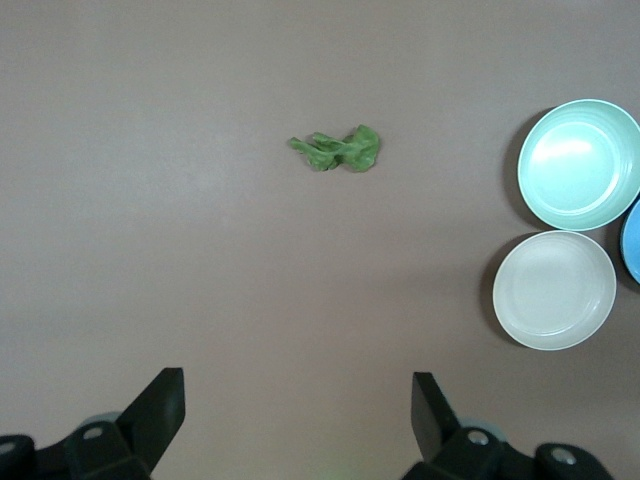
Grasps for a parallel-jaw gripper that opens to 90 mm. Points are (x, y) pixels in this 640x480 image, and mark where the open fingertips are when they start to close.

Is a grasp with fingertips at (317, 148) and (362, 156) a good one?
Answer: No

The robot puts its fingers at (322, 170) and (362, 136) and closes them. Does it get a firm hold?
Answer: No

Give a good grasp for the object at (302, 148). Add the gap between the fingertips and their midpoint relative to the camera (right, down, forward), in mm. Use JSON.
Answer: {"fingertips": [[331, 130], [338, 172]], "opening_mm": 64, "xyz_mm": [18, -143, 595]}

